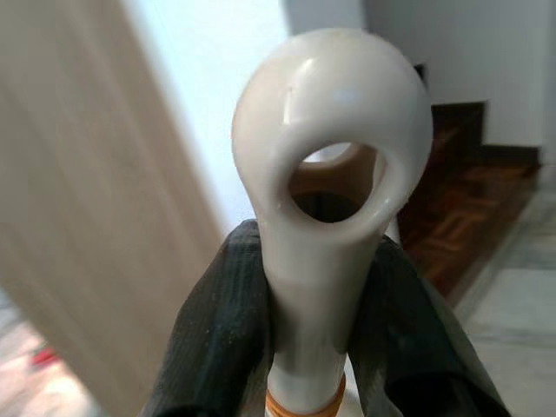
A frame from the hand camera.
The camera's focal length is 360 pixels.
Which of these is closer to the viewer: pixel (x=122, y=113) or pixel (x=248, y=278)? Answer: pixel (x=248, y=278)
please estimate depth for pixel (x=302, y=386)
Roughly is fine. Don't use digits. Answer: nine centimetres
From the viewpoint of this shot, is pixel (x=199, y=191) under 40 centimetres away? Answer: no
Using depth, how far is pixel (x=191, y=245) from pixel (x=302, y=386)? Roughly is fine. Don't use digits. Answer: ninety-four centimetres
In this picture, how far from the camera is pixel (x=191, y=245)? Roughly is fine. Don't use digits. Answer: ninety-nine centimetres
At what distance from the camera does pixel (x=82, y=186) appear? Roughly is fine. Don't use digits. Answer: eighty-three centimetres
